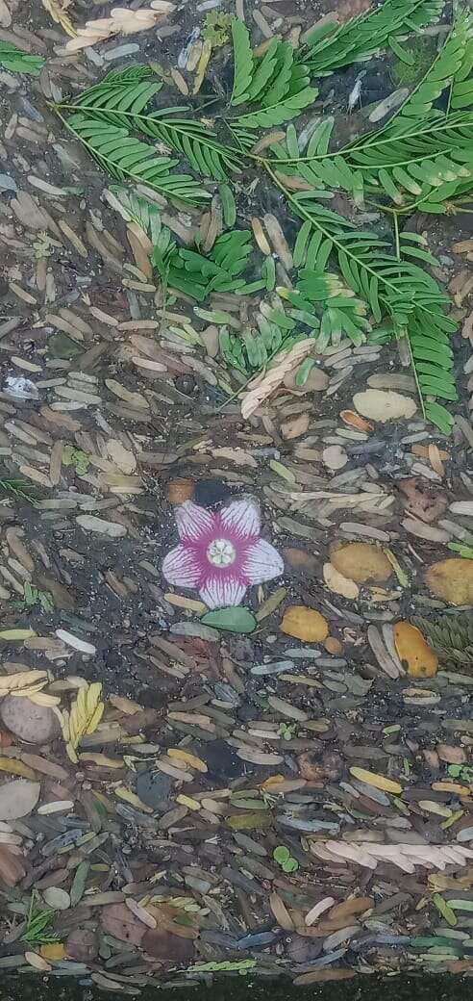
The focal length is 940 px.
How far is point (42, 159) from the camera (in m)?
0.311
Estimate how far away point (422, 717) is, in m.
0.315
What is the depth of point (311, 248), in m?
0.307
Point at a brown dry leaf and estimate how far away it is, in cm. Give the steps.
Pixel: (273, 377)
Opposite edges: (241, 412), (311, 339)
Apparent span = sqrt((311 - 241)**2 + (412 - 339)**2) = 101 px
Physical span ~ 3.4 cm
Depth = focal length * physical span / apparent span = 940 * 3.4 / 101 = 31.6 cm
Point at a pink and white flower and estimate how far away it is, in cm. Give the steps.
Pixel: (221, 552)
Opposite edges: (168, 552), (278, 552)
Apparent span = 278 - 168 = 110 px
Physical span ~ 3.7 cm
Depth = focal length * physical span / apparent span = 940 * 3.7 / 110 = 31.6 cm
